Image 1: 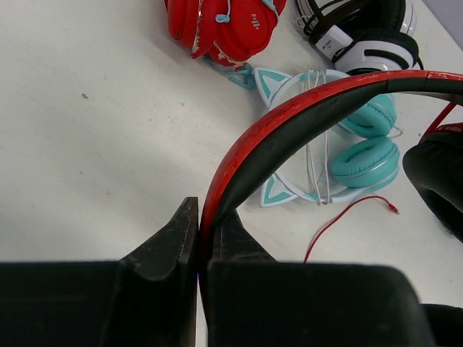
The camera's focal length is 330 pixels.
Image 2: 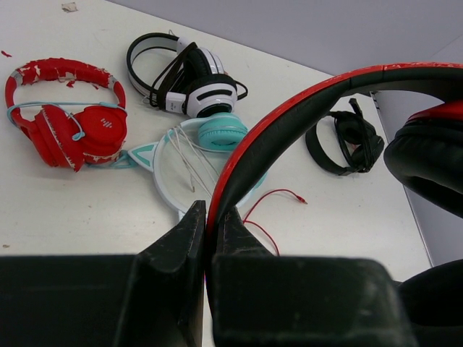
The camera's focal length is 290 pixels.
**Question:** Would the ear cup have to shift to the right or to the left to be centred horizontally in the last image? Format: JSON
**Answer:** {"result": "right"}

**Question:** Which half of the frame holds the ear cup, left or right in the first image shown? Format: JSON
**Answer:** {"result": "right"}

